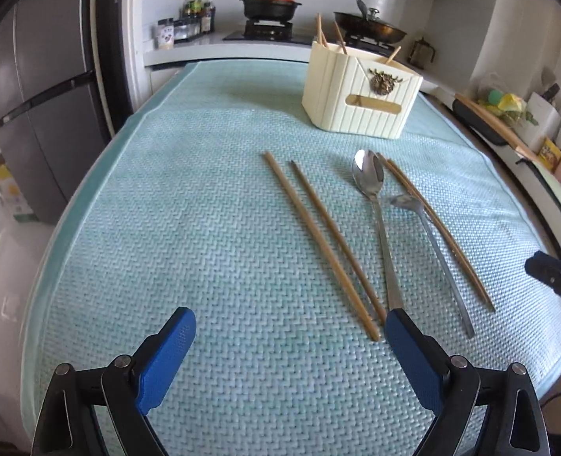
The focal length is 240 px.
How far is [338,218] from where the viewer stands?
9.05 inches

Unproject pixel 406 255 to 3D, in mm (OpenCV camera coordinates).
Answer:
(121, 25, 209)

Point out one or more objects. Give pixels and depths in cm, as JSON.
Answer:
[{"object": "cream ribbed plastic holder", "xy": [360, 94], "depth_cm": 29.3}, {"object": "pale blue woven mat", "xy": [213, 238], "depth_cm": 20.0}]

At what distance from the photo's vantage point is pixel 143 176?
0.807ft

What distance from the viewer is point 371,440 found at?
10.5 centimetres

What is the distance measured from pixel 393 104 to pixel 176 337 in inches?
15.17

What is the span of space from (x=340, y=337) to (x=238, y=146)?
24.5cm

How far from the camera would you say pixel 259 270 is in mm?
186

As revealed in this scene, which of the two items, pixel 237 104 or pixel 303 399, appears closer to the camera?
pixel 303 399

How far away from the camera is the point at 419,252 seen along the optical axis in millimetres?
212

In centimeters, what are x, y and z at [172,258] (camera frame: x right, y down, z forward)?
(-8.9, 2.4, 18.4)

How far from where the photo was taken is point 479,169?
375 mm

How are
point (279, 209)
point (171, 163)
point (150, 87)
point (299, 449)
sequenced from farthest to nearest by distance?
point (150, 87) → point (171, 163) → point (279, 209) → point (299, 449)

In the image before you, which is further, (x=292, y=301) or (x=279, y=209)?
(x=279, y=209)

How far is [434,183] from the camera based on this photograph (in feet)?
0.963

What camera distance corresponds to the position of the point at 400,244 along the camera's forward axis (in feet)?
0.713

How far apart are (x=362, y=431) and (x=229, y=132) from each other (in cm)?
35.8

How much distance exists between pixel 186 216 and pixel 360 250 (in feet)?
0.527
